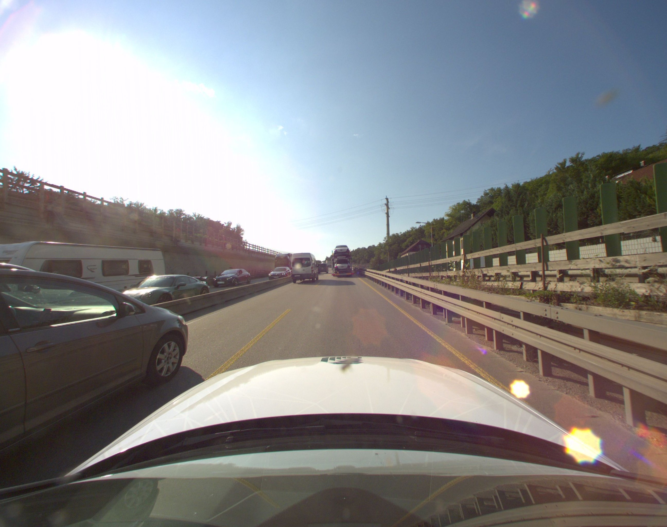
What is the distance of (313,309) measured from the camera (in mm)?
8463

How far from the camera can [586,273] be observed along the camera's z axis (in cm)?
381

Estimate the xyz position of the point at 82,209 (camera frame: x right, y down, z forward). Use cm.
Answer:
(-1506, -307, 1471)

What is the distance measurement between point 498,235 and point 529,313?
10.8ft

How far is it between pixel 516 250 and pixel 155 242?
80.3 feet

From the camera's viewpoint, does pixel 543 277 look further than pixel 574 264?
Yes

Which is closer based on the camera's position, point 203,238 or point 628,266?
point 628,266

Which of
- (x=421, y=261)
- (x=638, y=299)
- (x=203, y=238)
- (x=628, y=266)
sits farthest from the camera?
(x=203, y=238)

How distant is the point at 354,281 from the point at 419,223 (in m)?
16.5

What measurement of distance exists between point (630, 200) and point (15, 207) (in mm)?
26876

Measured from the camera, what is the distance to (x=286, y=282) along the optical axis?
23404 millimetres

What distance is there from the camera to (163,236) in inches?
852

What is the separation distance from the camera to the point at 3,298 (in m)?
1.87

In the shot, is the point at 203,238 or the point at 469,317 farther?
the point at 203,238

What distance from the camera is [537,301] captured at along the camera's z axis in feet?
12.0

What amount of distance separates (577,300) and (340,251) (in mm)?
24599

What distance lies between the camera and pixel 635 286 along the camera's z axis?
10.2 ft

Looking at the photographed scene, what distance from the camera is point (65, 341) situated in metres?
2.13

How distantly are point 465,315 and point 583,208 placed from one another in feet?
37.0

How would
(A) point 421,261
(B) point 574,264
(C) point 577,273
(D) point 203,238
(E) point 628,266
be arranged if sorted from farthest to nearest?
(D) point 203,238, (A) point 421,261, (C) point 577,273, (B) point 574,264, (E) point 628,266

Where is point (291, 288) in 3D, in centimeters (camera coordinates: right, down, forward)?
(-319, 176, 1714)

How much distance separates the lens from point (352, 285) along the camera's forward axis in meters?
17.6

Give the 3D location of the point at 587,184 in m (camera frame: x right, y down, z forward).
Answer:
(11.96, -3.67, 11.96)
